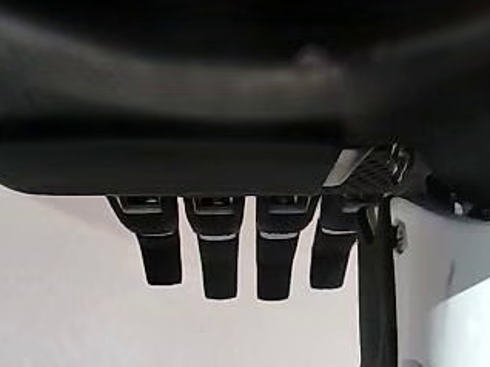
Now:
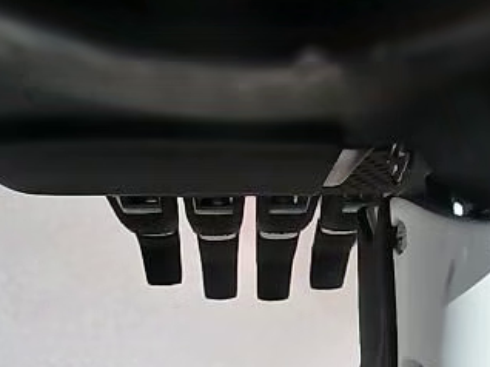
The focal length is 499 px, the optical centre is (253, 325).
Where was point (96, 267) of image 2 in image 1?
[33, 364]
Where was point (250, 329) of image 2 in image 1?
out of view
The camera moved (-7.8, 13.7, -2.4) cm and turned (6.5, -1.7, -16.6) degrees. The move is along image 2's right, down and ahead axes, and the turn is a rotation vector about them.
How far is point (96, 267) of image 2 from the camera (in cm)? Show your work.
In image 1: (33, 364)
Lens distortion: small
Without the rotation = (33, 364) rotated by (-6.5, 1.7, 16.6) degrees = (39, 357)
Disparity in y = 357 - 267 = 90 px
Pixels from centre = 357 - 325 = 32 px
Depth = (focal length · move down - pixels from centre · move ahead) / disparity = (499 · 13.7 - 32 · (-2.4)) / 90 = (6836.3 - (-76.8)) / 90 = 6913.1 / 90 = 76.8 cm
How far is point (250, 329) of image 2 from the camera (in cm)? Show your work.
In image 1: out of view, so can't triangulate
Depth ≈ 83.5 cm
